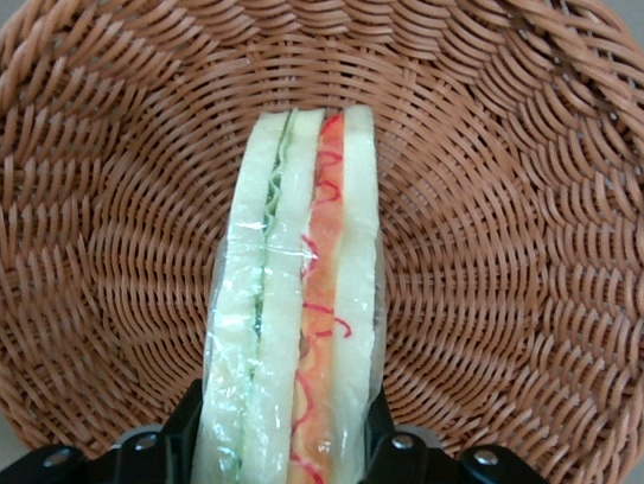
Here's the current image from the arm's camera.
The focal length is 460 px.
### Camera distance of pixel [39, 82]?
About 6.7 inches.

### What's the camera depth reading for the sandwich?
About 5.3 inches.

### Given 15 inches, is pixel [20, 75] nearer the camera than that? (yes/no)
Yes.

### Where in the image do you see the reddish-brown wicker basket, and how far from the camera (in inches)?
[534, 198], 7.9 inches

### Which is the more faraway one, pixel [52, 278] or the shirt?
Not found.

